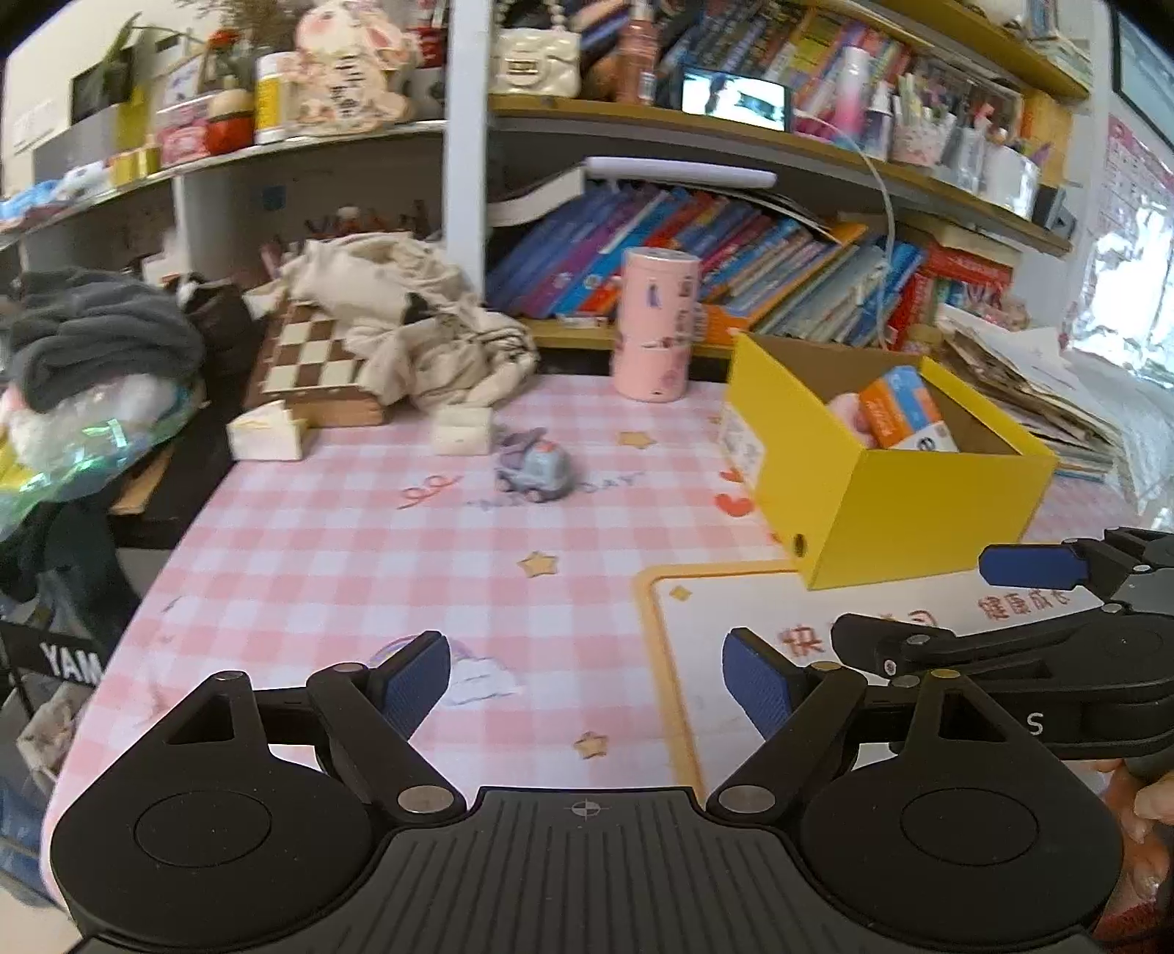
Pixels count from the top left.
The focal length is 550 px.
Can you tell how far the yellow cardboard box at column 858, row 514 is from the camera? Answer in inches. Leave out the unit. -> 13.2
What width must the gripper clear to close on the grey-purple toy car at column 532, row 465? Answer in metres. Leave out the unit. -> 0.063
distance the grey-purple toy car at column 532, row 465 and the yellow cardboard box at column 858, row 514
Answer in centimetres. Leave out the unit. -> 24.5
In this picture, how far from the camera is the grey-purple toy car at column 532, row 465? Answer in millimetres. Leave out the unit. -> 428
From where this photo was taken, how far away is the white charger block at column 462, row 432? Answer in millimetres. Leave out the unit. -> 476
